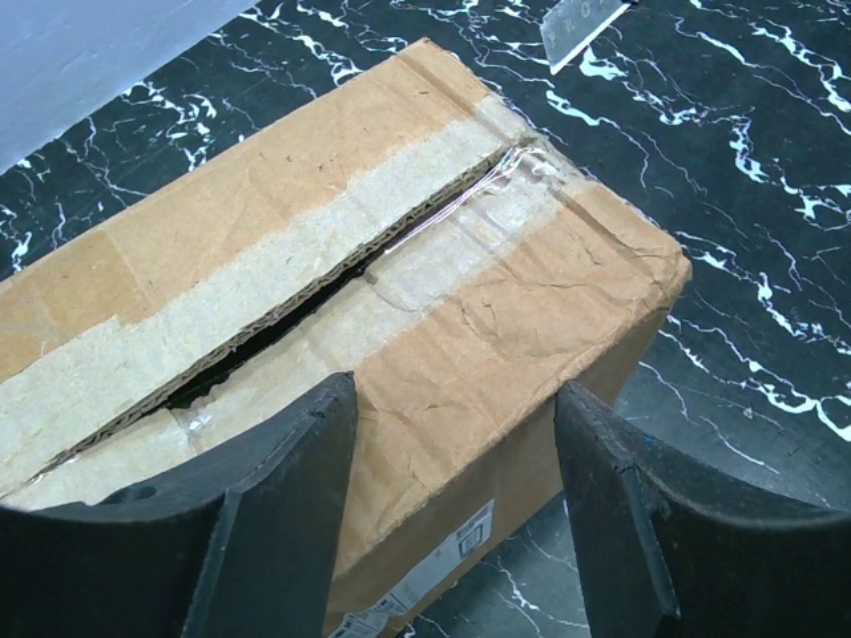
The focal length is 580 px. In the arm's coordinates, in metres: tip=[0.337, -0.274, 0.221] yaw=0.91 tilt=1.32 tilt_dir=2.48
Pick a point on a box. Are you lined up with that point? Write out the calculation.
Box: pixel (507, 295)
Spot straight below the gripper: (453, 392)
Gap right in the picture ≈ 0.015 m
Gap up in the picture ≈ 0.025 m
Picture right, in the arm's axes = (cos(yaw), sin(yaw)) = (cos(0.91), sin(0.91)) = (0.614, 0.790)
Picture up, in the arm's axes = (-sin(yaw), cos(yaw)) = (-0.790, 0.614)
Move = gap right · picture right + gap up · picture up = 0.015 · (0.614, 0.790) + 0.025 · (-0.790, 0.614) = (-0.011, 0.027) m
Goal = tip + move = (0.337, -0.274) + (-0.011, 0.027) = (0.326, -0.247) m
Distance to move = √((-0.011)² + 0.027²) = 0.029 m
Lined up (within 0.02 m)? 0.029 ≥ 0.02, so no
